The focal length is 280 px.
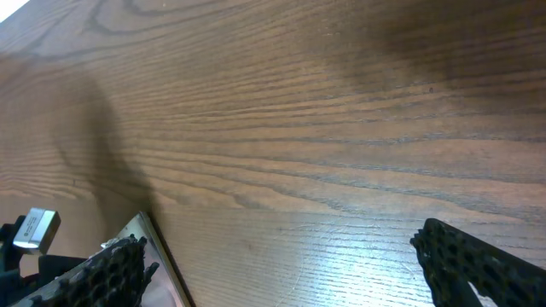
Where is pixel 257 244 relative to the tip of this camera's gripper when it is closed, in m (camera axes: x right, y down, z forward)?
(-0.012, 0.050, 0.160)

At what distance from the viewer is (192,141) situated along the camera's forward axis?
292 mm

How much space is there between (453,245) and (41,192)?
0.601m

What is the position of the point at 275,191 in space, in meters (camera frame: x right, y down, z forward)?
(0.005, 0.034, 0.243)

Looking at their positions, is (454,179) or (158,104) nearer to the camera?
(454,179)

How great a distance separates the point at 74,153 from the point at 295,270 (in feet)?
1.244

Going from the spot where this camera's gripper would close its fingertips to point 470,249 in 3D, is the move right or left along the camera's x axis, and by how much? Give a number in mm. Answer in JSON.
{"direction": "right", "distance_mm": 51}

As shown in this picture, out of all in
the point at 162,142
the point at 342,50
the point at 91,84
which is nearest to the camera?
the point at 342,50

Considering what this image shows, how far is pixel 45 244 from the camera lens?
0.293m

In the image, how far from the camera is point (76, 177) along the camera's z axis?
0.414 m

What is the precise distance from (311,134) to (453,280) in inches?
6.34

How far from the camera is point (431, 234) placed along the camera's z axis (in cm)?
8.4

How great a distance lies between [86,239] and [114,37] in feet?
0.952

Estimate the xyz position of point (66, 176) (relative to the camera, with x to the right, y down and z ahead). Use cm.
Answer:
(-31.8, 3.9, 42.9)

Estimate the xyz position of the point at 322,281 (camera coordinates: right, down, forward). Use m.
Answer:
(0.042, 0.105, 0.223)

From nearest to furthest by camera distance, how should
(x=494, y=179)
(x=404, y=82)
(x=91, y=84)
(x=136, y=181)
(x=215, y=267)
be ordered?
(x=494, y=179) → (x=404, y=82) → (x=215, y=267) → (x=136, y=181) → (x=91, y=84)

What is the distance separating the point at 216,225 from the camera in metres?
0.278

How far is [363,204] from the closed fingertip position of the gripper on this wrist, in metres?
0.132

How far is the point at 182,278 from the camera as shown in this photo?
0.304 metres

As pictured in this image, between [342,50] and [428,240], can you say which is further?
[342,50]

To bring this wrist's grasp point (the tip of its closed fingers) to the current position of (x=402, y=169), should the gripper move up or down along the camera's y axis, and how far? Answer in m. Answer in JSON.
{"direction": "up", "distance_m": 0.023}

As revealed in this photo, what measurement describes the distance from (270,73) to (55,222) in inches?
11.39

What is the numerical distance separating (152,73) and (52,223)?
0.198 m

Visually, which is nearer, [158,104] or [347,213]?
[347,213]

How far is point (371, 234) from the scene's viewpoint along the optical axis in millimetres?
204

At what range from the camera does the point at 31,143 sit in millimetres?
492

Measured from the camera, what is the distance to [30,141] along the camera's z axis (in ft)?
1.620
